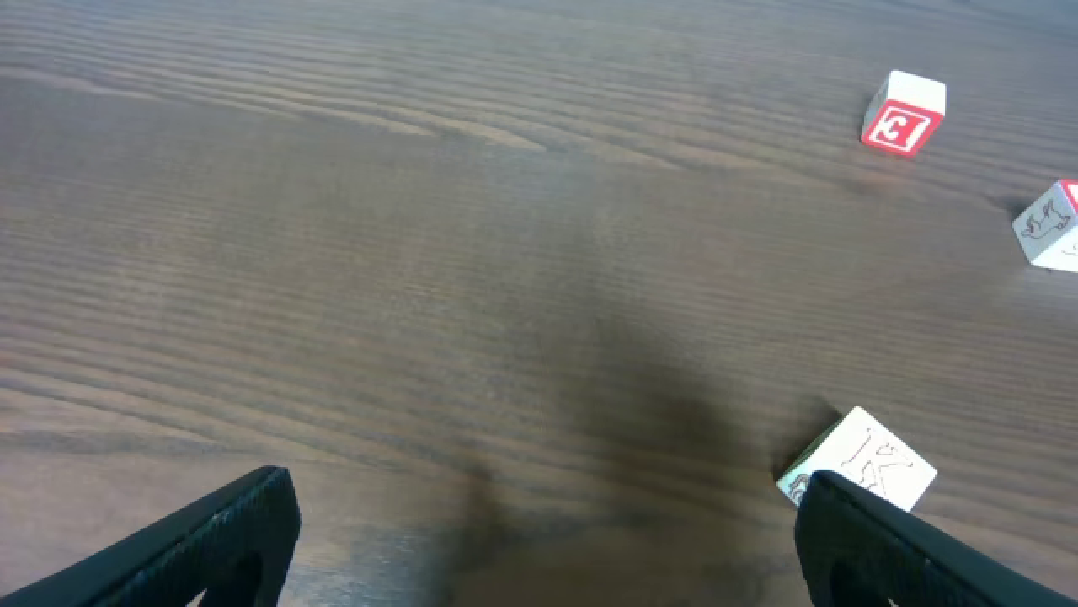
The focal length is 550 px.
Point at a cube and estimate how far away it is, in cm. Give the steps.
Position in the image: (1046, 233)
Edges: (1045, 193), (1045, 267)
Apparent size = 267 - 193 = 74 px
Physical size ≈ 3.6 cm
Depth = focal length · physical size / apparent size = 550 · 3.6 / 74 = 26.8 cm
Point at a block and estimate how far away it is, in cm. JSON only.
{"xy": [903, 117], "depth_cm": 29.3}
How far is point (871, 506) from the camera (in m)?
0.08
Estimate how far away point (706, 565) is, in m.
0.18
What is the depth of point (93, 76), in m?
0.31
